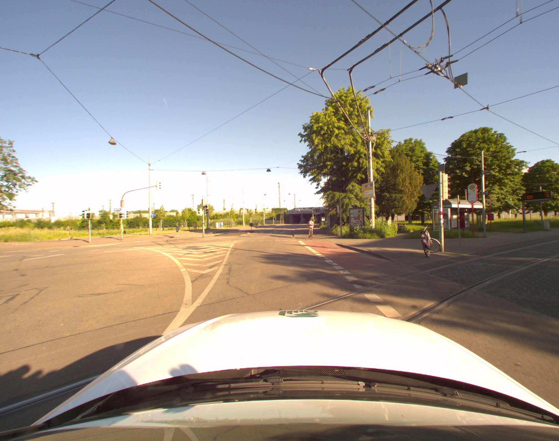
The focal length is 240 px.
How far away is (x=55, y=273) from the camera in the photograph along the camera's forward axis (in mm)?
7732

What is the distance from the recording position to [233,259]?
9762 millimetres

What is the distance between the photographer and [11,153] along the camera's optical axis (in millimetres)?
36683

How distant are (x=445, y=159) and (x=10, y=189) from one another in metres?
61.1

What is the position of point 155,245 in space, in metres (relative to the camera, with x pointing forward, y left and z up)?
(15.64, 7.68, -1.56)

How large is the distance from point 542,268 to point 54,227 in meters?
46.0

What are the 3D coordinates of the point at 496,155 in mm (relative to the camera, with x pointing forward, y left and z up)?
(29816, -28481, 8485)

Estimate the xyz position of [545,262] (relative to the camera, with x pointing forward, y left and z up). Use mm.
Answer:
(7355, -8707, -1366)

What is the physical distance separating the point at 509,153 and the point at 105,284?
39105 mm

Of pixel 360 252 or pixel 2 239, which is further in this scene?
pixel 2 239

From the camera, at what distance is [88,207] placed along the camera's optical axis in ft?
81.6

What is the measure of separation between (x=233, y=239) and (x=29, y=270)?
13478mm

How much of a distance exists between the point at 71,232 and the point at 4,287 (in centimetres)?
3502

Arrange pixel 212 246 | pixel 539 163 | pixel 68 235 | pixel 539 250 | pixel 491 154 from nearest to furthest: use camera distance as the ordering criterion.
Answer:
pixel 539 250 < pixel 212 246 < pixel 491 154 < pixel 68 235 < pixel 539 163

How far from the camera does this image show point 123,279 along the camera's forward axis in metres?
7.04

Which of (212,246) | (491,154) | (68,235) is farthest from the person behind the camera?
(68,235)

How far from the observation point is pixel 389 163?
25.9 meters

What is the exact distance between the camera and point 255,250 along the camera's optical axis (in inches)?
486

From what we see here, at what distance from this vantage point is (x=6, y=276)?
24.9 ft

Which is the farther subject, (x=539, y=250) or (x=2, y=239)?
(x=2, y=239)

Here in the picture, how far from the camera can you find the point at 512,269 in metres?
6.61

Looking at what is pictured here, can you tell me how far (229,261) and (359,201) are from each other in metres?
19.6

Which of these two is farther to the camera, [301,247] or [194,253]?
[301,247]
